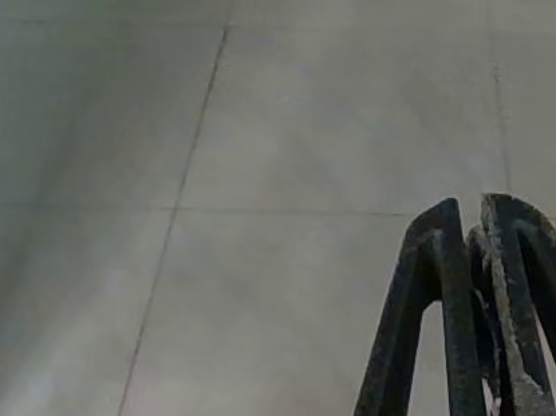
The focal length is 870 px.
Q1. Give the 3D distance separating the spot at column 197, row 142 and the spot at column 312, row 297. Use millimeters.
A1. About 432 millimeters

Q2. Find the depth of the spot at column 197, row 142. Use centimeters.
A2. About 168.0 centimeters

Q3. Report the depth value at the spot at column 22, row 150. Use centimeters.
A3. About 171.1 centimeters

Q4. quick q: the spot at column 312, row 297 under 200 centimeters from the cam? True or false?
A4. True

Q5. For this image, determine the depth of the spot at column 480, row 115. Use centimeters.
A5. About 167.1 centimeters

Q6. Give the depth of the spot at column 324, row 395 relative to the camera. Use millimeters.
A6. About 1281 millimeters

